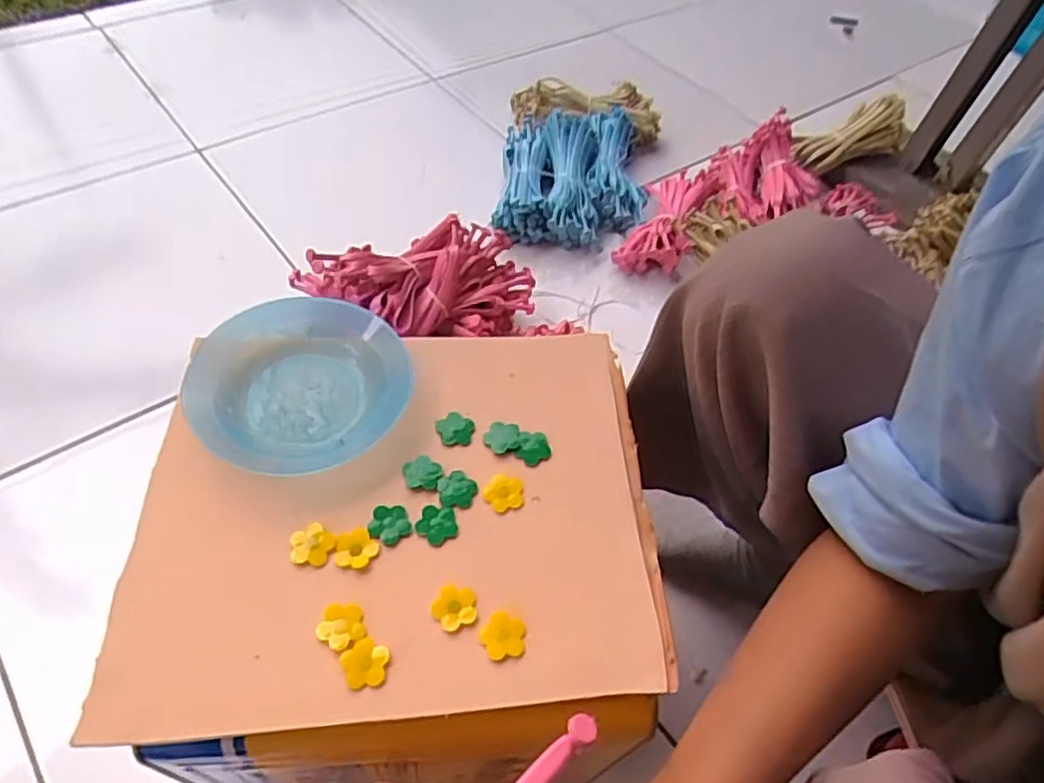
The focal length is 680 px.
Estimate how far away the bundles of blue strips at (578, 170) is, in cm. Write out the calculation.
Endpoints: (497, 202), (647, 201)
True span ~ 21.0 cm
Span in the image = sqrt((647 - 497)**2 + (202 - 201)**2) = 150 px
Depth = focal length * true span / span in the image = 680 * 21.0 / 150 = 95.2 cm
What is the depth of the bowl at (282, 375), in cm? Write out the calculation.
Endpoints: (179, 390), (414, 388)
True span ~ 14.6 cm
Span in the image = sqrt((414 - 179)**2 + (390 - 388)**2) = 235 px
Depth = focal length * true span / span in the image = 680 * 14.6 / 235 = 42.2 cm
